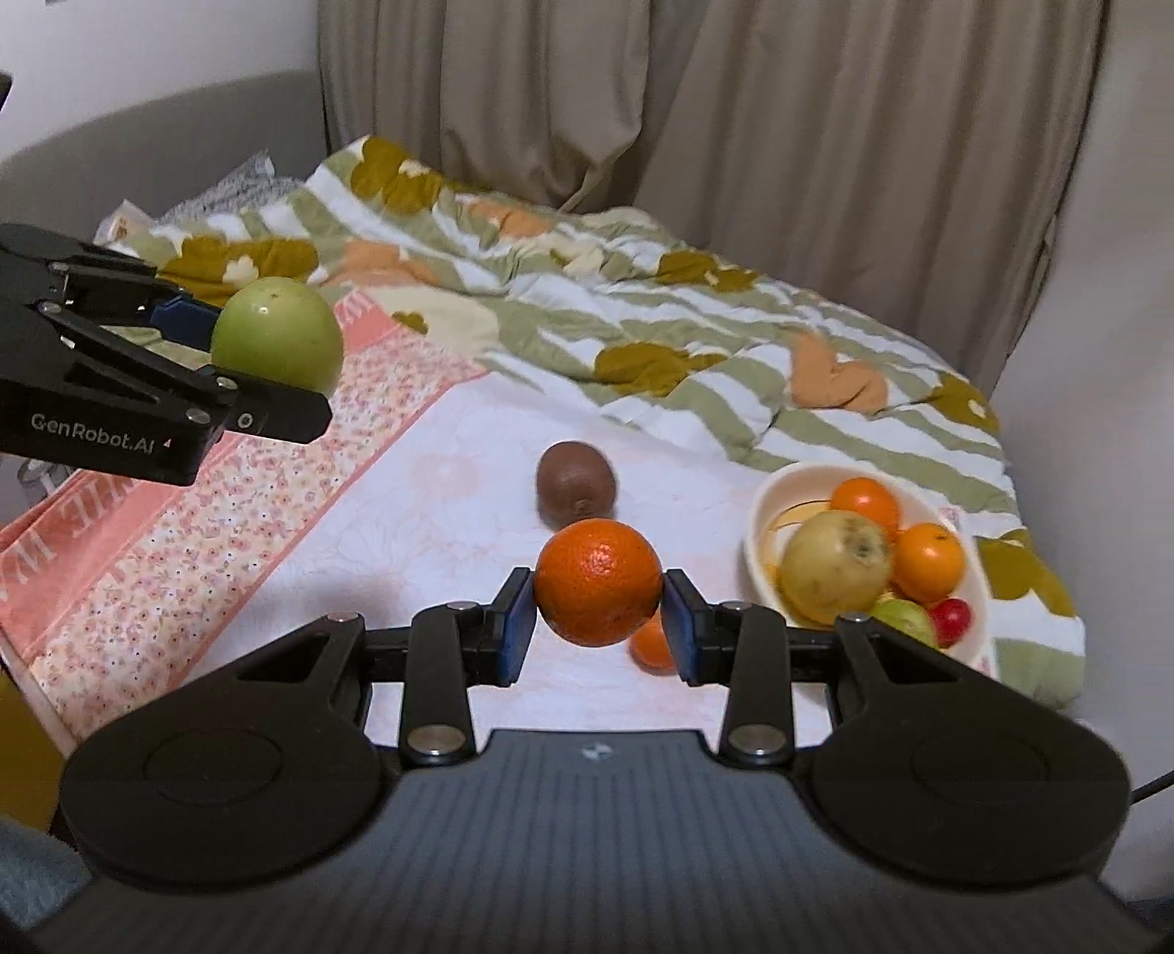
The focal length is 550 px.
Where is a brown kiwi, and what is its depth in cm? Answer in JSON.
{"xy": [577, 481], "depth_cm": 34.0}
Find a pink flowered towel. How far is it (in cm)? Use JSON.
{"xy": [221, 500], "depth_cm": 31.7}
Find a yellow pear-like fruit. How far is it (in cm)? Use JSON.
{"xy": [835, 566], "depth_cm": 28.8}
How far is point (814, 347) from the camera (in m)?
0.926
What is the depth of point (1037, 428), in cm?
91.5
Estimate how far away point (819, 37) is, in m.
0.944
